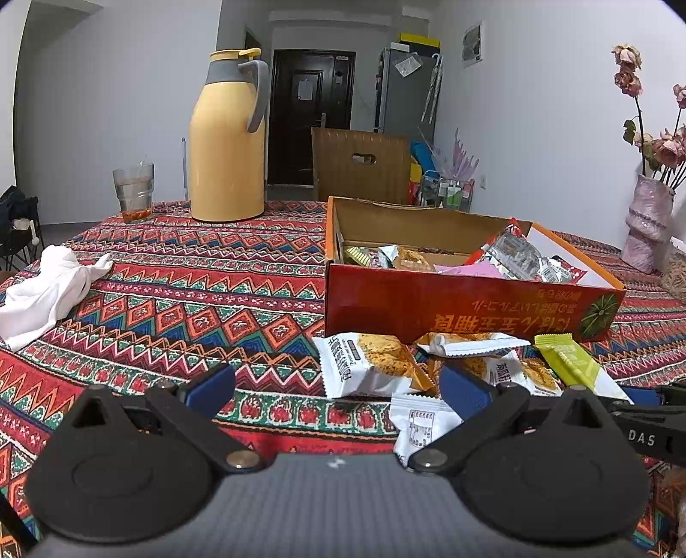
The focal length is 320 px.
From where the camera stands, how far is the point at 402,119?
8.777ft

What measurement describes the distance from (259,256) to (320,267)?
81 mm

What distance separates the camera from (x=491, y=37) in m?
1.402

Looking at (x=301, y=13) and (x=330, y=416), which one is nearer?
(x=330, y=416)

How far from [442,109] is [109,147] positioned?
3103 millimetres

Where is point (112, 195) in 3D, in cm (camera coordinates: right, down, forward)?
(-217.3, -88.2, 244.6)

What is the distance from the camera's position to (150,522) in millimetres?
35

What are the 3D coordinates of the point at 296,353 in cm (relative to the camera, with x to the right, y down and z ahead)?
(-3.2, 5.1, 24.2)

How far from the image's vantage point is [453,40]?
201.7 cm

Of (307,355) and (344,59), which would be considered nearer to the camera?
(307,355)

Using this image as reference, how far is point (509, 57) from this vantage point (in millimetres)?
1262

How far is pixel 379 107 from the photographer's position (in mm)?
2659

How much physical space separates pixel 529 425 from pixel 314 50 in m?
5.004

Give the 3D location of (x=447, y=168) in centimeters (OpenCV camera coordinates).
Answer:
(89.1, -95.9, 237.8)

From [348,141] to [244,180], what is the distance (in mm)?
717

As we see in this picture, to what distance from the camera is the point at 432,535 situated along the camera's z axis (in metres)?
0.038

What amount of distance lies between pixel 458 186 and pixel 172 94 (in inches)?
93.87

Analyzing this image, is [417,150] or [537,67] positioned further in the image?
[417,150]

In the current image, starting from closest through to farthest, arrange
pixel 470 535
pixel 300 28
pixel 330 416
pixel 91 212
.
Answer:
pixel 470 535
pixel 330 416
pixel 91 212
pixel 300 28

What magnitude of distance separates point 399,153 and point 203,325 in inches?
43.18

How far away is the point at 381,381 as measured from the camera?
19.8cm

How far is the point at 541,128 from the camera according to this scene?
1132 mm

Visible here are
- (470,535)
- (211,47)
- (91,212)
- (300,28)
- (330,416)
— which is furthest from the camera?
(300,28)
